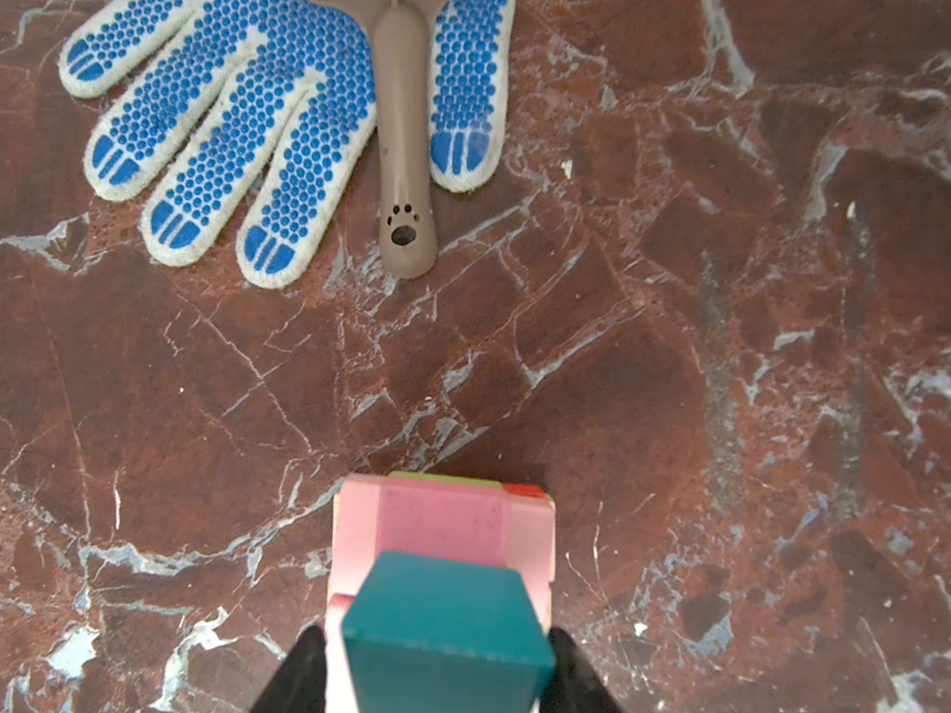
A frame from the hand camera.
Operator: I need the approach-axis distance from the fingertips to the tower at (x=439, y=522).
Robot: 0.029 metres
